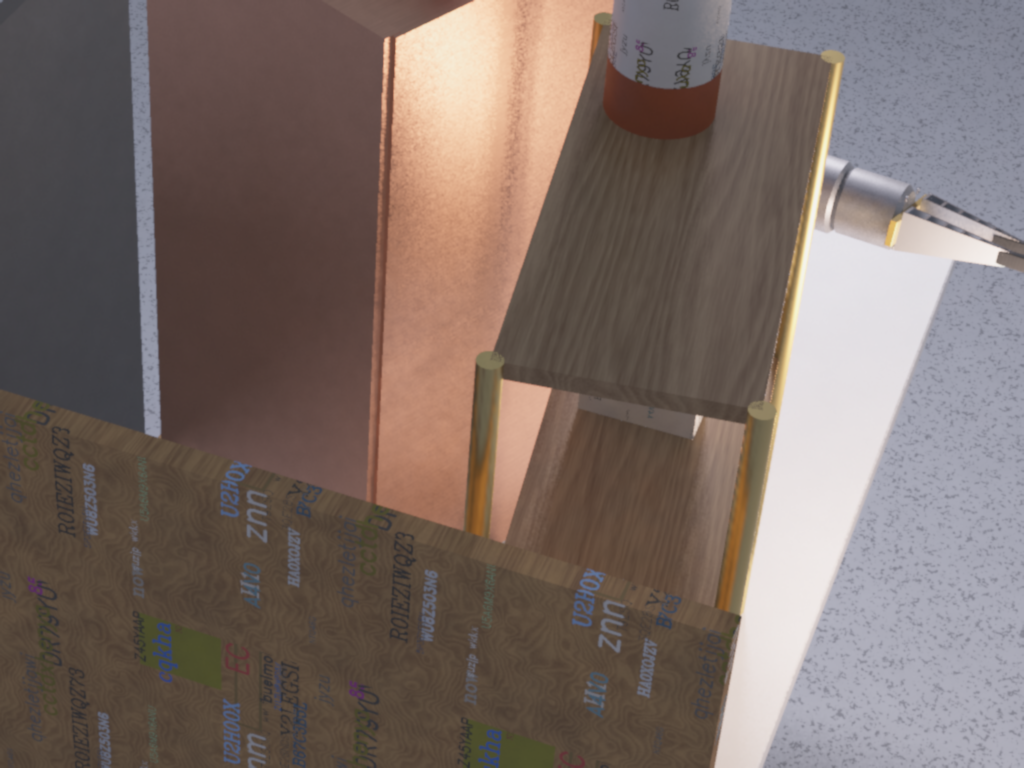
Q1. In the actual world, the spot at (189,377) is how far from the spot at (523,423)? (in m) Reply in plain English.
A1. Somewhere around 0.28 m.

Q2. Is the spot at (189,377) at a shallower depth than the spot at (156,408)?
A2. Yes.

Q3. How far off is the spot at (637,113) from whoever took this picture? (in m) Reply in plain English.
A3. 1.63 m from the camera.

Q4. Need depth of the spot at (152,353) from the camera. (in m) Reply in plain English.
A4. 3.35 m.

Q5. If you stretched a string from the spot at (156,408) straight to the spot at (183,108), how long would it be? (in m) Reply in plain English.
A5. Straight line: 1.42 m.

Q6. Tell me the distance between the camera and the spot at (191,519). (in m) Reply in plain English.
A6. 1.54 m or so.

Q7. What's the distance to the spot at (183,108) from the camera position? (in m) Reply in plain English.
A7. I'd say 1.88 m.

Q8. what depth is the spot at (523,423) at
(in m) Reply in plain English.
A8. About 2.04 m from the camera.

